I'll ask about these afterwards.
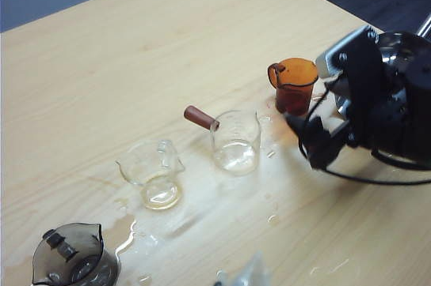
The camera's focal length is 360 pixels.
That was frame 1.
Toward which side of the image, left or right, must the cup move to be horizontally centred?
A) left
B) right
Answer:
A
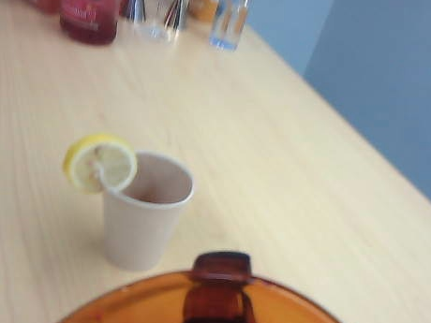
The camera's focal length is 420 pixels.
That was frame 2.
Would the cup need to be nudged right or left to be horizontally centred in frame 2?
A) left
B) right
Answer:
B
